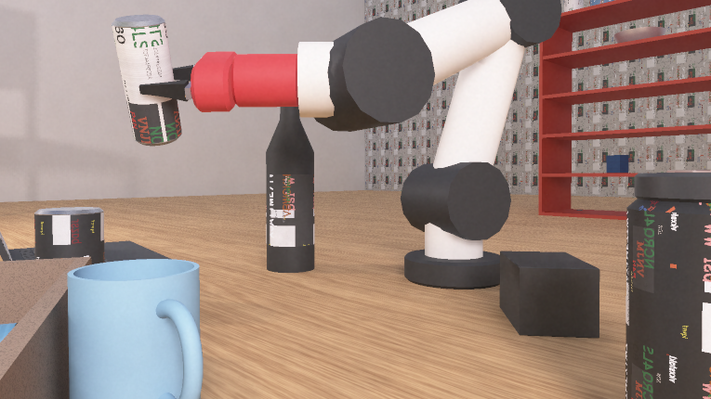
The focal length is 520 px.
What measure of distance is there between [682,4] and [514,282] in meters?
1.67

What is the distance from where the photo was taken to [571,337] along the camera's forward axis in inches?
19.23

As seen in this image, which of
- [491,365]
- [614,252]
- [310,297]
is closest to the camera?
[491,365]

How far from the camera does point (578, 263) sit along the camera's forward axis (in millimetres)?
512

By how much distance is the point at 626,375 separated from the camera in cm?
30.6

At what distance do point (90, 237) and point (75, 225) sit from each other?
0.02m

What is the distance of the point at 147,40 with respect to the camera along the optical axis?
51.5 centimetres

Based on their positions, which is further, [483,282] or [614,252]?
[614,252]

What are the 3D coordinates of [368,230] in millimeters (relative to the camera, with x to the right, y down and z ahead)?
(34, 83, 1396)

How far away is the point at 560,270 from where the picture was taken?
48.6cm

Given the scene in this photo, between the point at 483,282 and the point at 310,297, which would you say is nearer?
the point at 310,297

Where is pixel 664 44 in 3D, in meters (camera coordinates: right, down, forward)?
(0.974, -0.493, 1.682)

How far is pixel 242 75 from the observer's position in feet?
1.75

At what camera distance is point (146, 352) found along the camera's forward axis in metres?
0.28

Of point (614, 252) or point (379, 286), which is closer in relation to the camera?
point (379, 286)

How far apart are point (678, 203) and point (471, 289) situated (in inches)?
17.05

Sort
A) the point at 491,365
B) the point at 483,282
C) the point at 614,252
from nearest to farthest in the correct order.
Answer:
the point at 491,365
the point at 483,282
the point at 614,252

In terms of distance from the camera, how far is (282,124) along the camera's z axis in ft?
2.63

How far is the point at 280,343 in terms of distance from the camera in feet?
1.51

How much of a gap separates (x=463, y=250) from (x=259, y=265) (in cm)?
33.7

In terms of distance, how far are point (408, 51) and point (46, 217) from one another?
0.44 metres

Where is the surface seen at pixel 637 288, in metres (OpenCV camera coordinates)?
(0.152, 0.048, 0.290)

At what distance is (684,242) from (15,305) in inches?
19.34
